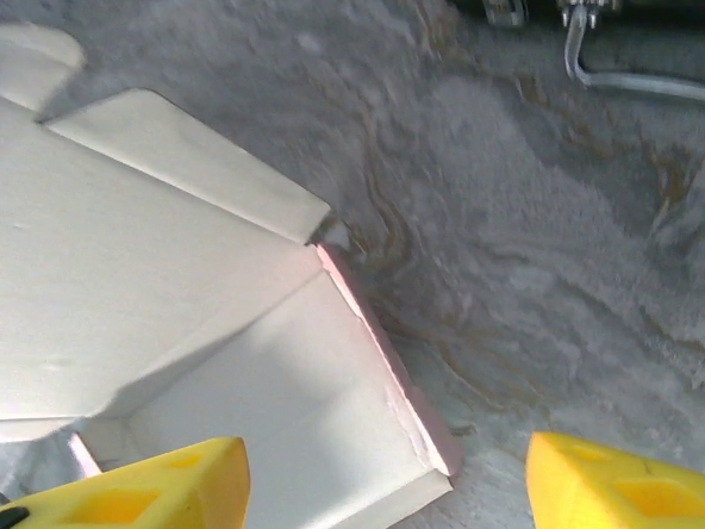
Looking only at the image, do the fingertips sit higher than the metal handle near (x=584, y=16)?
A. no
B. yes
A

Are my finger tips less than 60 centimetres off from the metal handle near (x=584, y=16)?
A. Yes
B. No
A

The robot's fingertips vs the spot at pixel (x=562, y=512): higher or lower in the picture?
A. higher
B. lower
A

